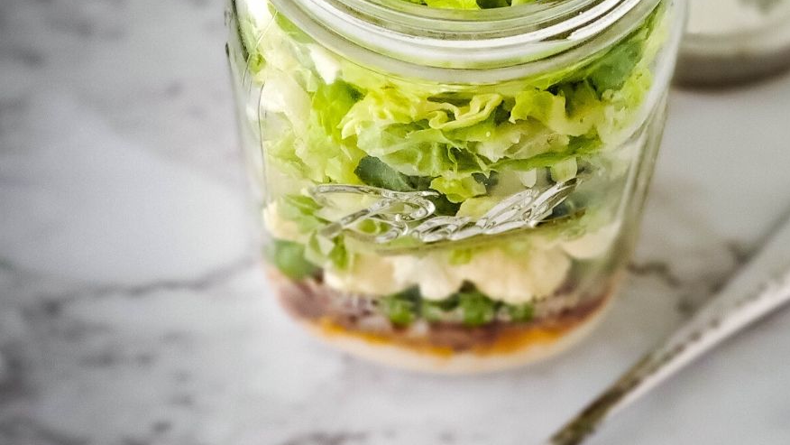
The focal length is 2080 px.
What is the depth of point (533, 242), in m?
0.402
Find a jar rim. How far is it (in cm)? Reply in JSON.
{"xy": [454, 23], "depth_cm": 34.3}
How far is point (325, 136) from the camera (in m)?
0.373
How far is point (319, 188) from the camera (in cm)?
38.7
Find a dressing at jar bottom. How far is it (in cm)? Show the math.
Position in the image: (444, 338)
Opposite edges: (281, 305), (587, 335)
Apparent size = sqrt((587 - 281)^2 + (335 - 305)^2) = 307 px
Actual size: about 6.5 cm
Depth = focal length * actual size / apparent size = 2080 * 6.5 / 307 = 44.0 cm
